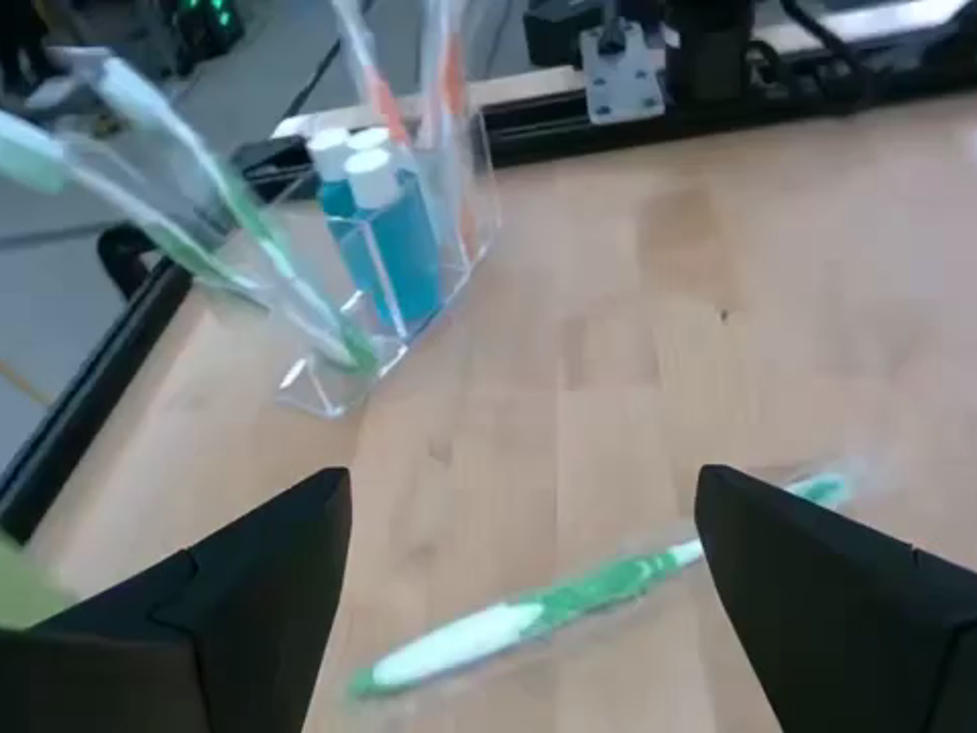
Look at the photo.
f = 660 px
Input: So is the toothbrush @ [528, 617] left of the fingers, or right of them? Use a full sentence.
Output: Relative to the end effector, the toothbrush @ [528, 617] falls on the right.
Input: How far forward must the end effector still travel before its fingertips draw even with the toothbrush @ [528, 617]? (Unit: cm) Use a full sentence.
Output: Projected onto the approach axis, the distance from the fingertips to the toothbrush @ [528, 617] comes to 9.0cm.
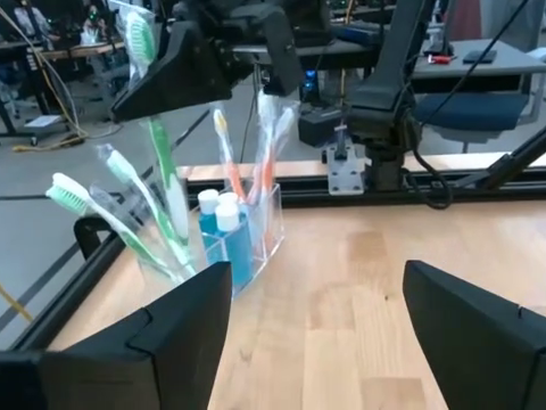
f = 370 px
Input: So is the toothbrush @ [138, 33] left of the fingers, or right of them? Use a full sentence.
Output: Relative to the end effector, the toothbrush @ [138, 33] falls on the left.
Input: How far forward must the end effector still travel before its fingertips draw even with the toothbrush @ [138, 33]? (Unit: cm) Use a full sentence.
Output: Projected onto the approach axis, the distance from the fingertips to the toothbrush @ [138, 33] comes to 17.8cm.
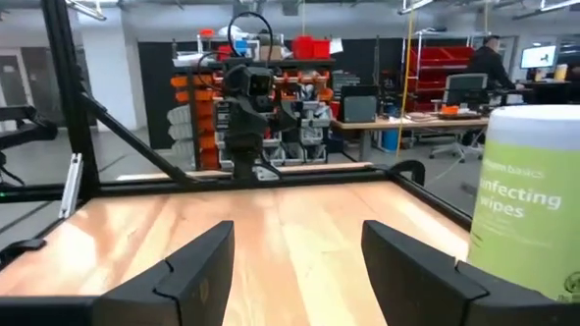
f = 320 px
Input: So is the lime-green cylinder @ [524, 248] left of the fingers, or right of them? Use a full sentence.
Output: Relative to the end effector, the lime-green cylinder @ [524, 248] falls on the right.
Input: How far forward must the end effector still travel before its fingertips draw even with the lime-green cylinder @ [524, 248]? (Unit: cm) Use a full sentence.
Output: Projected onto the approach axis, the distance from the fingertips to the lime-green cylinder @ [524, 248] comes to 16.2cm.
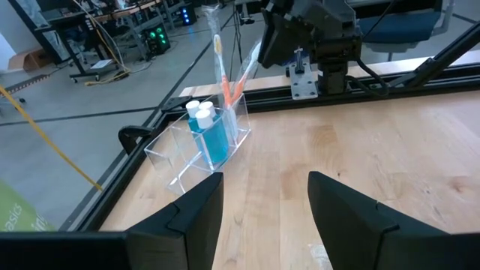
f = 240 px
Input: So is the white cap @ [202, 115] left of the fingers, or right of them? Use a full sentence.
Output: Relative to the end effector, the white cap @ [202, 115] falls on the left.
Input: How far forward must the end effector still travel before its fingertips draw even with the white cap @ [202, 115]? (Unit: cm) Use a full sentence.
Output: Projected onto the approach axis, the distance from the fingertips to the white cap @ [202, 115] comes to 24.5cm.
